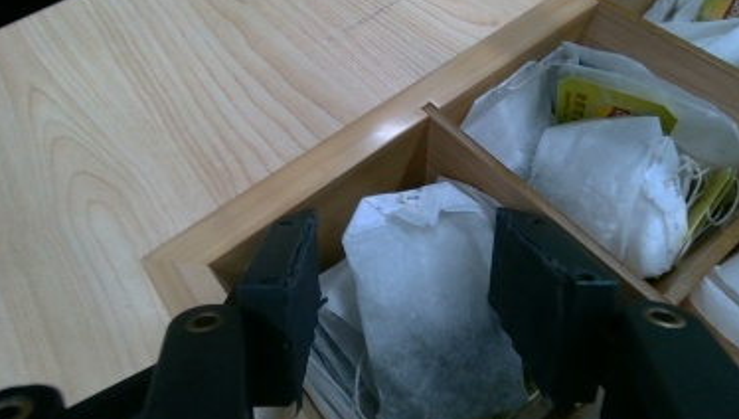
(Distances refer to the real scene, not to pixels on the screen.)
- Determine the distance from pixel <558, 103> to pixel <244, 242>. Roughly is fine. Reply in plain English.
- It's about 0.10 m.
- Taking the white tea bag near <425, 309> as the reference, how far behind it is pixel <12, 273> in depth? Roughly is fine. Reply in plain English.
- I'd say 0.08 m.
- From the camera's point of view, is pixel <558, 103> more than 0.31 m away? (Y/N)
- N
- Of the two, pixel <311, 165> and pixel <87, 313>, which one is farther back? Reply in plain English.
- Pixel <87, 313> sits farther back.
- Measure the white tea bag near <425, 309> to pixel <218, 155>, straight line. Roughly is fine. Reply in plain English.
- About 0.14 m apart.
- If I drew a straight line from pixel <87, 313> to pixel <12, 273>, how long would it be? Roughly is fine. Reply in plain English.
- Looks like 0.04 m.
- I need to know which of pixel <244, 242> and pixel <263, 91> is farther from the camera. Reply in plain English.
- It would be pixel <263, 91>.
